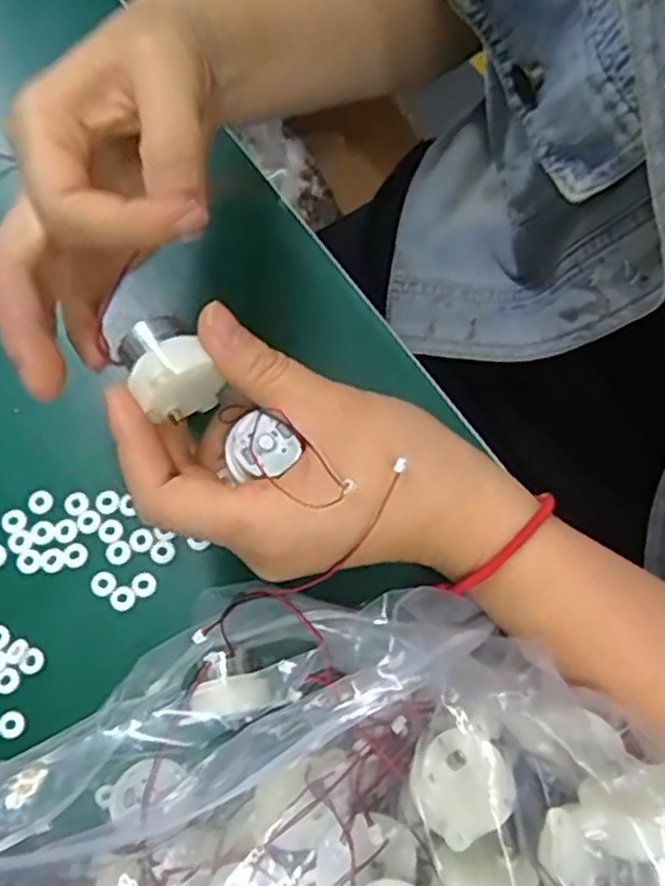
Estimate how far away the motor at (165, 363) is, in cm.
24.9
